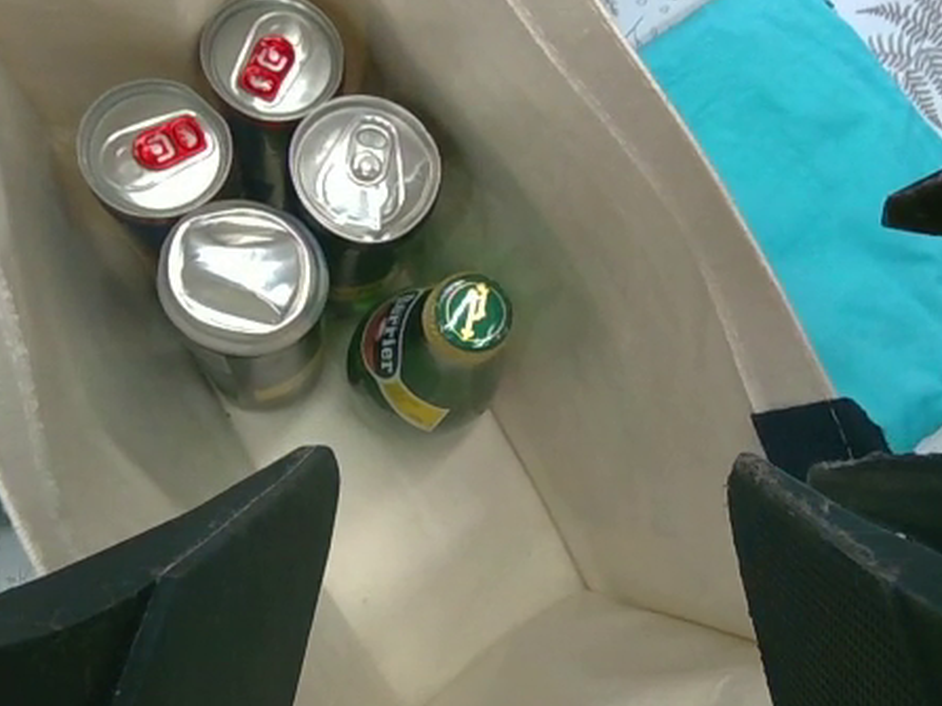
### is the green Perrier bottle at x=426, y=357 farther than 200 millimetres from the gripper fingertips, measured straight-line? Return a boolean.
False

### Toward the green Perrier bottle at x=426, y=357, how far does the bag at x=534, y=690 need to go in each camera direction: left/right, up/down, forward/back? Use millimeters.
Left by 36 millimetres, up by 129 millimetres and back by 41 millimetres.

